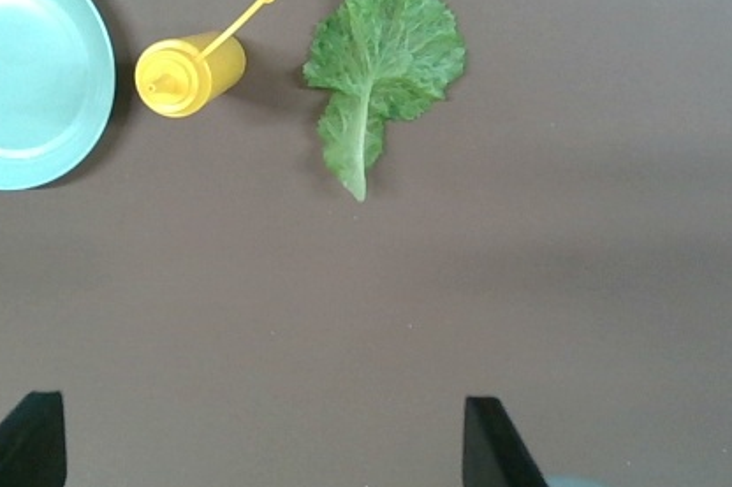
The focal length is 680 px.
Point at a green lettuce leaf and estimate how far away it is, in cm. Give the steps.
Location: (387, 51)
Edge pixels: (314, 32), (419, 114)
Size in pixels = √((419 − 314)² + (114 − 32)²) = 133 px
True size ≈ 10.7 cm
Depth = focal length × true size ÷ size in pixels = 680 × 10.7 ÷ 133 = 54.7 cm
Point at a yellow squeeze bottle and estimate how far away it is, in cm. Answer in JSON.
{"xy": [180, 72], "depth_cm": 40.0}
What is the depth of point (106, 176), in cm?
57.8
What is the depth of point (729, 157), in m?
0.547
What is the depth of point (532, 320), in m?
0.588
